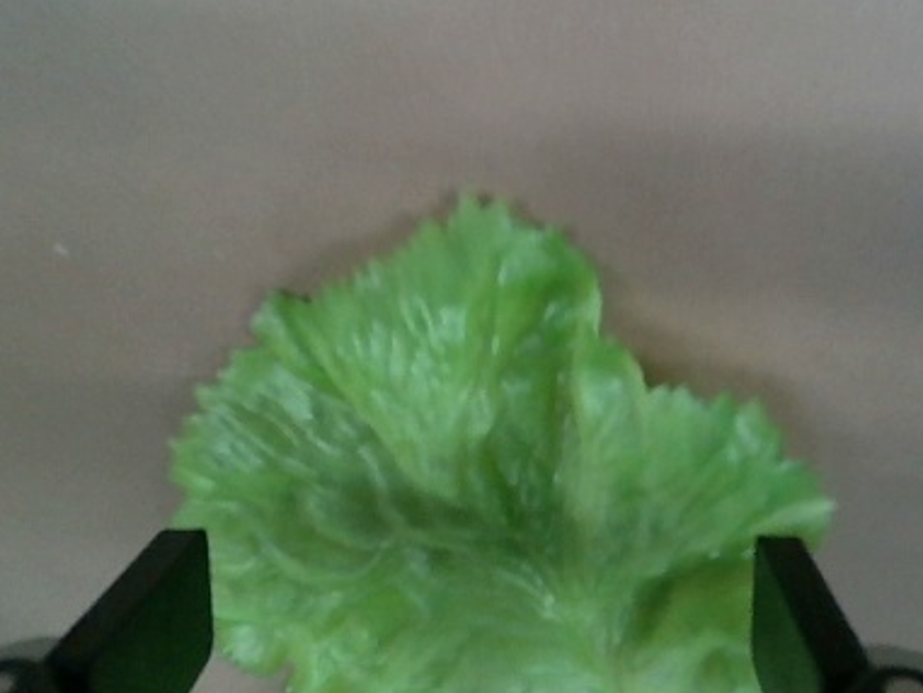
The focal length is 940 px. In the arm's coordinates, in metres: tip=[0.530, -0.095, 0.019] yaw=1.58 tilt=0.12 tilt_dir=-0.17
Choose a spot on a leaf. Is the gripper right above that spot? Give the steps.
Leaf: at (485, 539)
Going straight down, the gripper lands at: (493, 527)
Offset right in the image ≈ -0.002 m
Offset up in the image ≈ -0.002 m
Image right, in the arm's axes = (cos(yaw), sin(yaw)) = (cos(1.58), sin(1.58)) = (-0.009, 1.000)
Image up, in the arm's axes = (-sin(yaw), cos(yaw)) = (-1.000, -0.009)
Move = offset right × image right + offset up × image up = -0.002 × (-0.009, 1.000) + (-0.002) × (-1.000, -0.009) = (0.002, -0.002) m
Goal = tip + move = (0.530, -0.095) + (0.002, -0.002) = (0.532, -0.097) m
Distance to move = √(0.002² + (-0.002)²) = 0.003 m
Lined up (within 0.02 m)? 0.003 < 0.02, so yes
